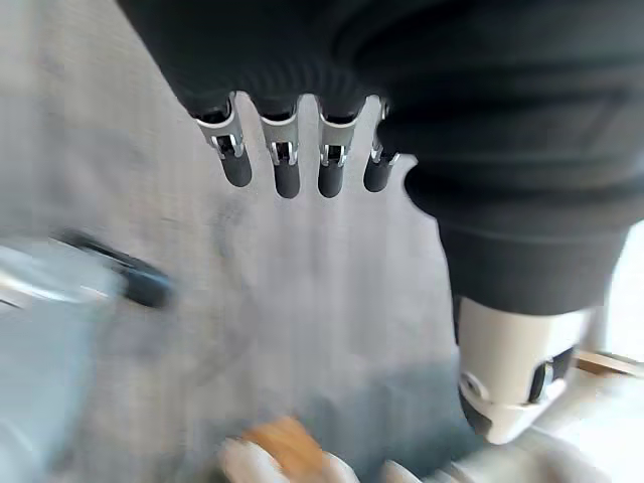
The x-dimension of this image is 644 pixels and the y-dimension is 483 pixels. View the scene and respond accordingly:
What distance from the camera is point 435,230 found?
828 mm

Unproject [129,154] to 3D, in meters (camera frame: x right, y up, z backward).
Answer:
(-0.312, 0.165, -0.494)

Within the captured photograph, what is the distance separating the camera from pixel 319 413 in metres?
0.744

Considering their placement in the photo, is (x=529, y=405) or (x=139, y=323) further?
(x=139, y=323)

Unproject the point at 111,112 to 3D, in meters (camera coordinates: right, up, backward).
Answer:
(-0.327, 0.222, -0.474)

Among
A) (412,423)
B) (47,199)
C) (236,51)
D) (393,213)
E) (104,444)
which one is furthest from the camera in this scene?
(412,423)

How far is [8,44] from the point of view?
40.7 centimetres

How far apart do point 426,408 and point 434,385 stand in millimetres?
67

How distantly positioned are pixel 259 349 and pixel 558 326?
0.643m

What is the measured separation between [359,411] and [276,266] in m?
0.446

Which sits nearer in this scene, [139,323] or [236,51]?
[236,51]

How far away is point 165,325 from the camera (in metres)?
0.559

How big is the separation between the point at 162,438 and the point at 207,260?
0.339 metres

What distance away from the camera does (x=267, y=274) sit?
2.074ft

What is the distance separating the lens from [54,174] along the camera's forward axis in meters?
0.454

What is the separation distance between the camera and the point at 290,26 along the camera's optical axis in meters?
0.059

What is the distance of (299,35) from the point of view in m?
0.060

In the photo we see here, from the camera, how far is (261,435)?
64.1cm

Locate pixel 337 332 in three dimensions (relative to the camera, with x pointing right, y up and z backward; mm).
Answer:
(20, -170, -736)

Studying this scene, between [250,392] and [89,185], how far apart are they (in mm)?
469

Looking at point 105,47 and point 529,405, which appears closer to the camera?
point 529,405

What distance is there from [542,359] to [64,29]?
0.651 metres

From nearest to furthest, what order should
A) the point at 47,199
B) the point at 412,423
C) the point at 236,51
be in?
the point at 236,51 → the point at 47,199 → the point at 412,423
